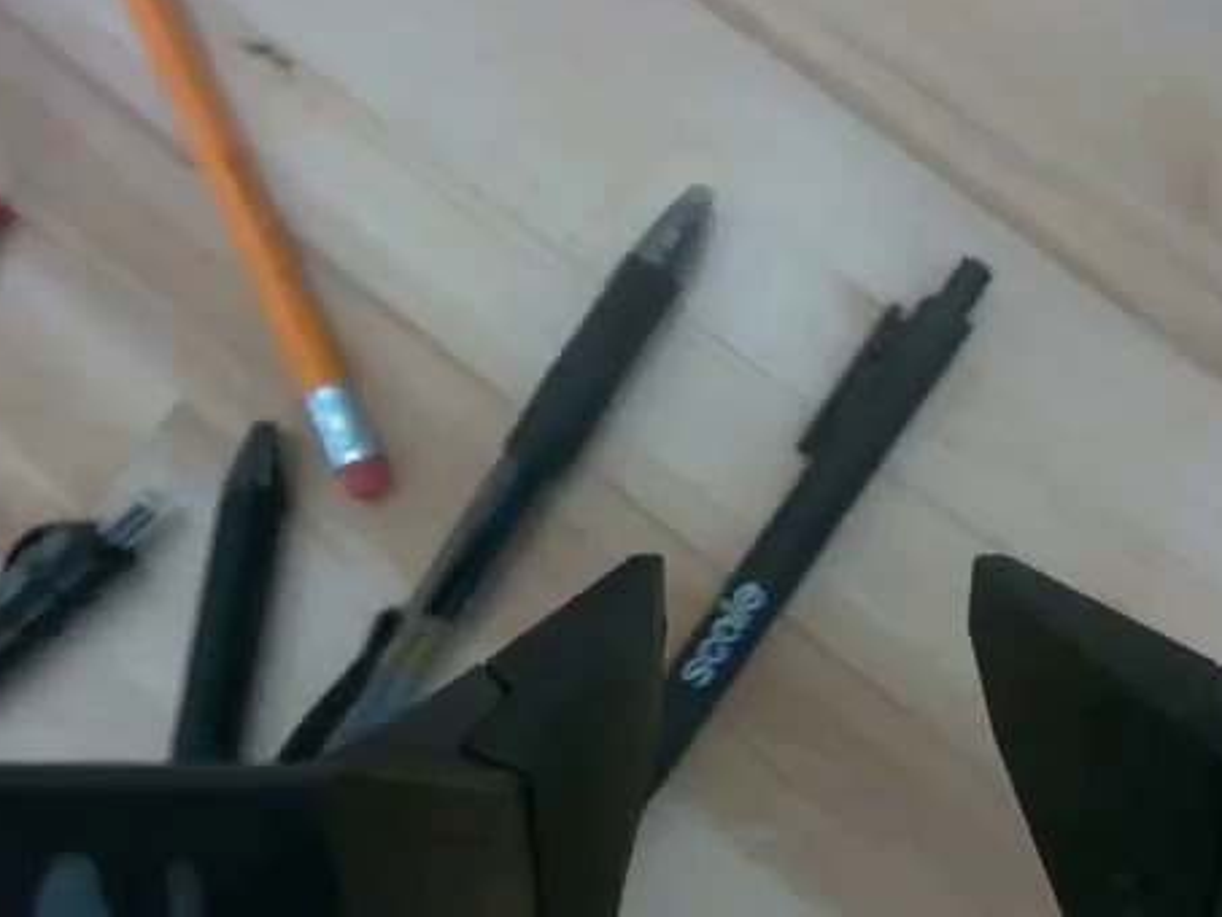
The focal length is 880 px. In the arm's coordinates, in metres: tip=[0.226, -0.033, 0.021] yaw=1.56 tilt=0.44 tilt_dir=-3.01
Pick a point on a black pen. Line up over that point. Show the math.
Black pen: pixel (802, 524)
Spot straight below the gripper: (816, 568)
Gap right in the image ≈ -0.002 m
Gap up in the image ≈ 0.007 m
Image right, in the arm's axes = (cos(yaw), sin(yaw)) = (cos(1.56), sin(1.56)) = (0.011, 1.000)
Image up, in the arm's axes = (-sin(yaw), cos(yaw)) = (-1.000, 0.011)
Move = gap right · image right + gap up · image up = -0.002 · (0.011, 1.000) + 0.007 · (-1.000, 0.011) = (-0.007, -0.002) m
Target = tip + move = (0.226, -0.033) + (-0.007, -0.002) = (0.219, -0.035) m
Length of the move = √((-0.007)² + (-0.002)²) = 0.007 m
Lined up to begin with (within 0.02 m)? 0.007 < 0.02, so yes
